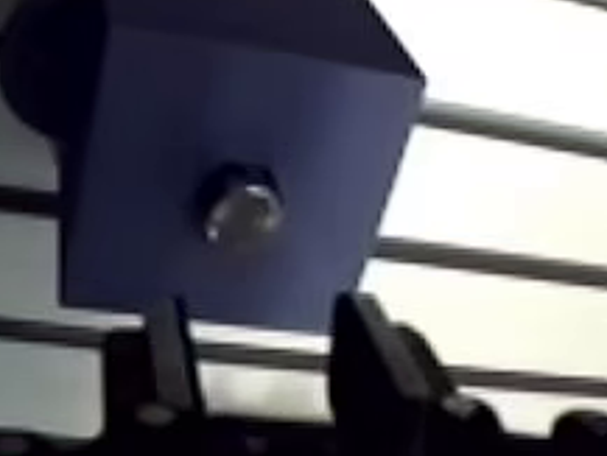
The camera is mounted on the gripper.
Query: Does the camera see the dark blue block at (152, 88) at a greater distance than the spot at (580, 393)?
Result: No.
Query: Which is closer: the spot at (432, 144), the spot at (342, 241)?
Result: The spot at (342, 241).
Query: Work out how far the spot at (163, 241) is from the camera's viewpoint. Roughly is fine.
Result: Approx. 25 cm.
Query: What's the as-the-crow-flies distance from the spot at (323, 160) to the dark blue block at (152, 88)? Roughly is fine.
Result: Approx. 4 cm.
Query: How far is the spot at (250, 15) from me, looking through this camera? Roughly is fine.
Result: Approx. 25 cm.
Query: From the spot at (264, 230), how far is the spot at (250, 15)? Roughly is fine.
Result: Approx. 5 cm.
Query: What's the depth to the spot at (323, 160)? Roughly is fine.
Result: Approx. 25 cm.
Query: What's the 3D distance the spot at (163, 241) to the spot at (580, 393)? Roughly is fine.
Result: Approx. 22 cm.
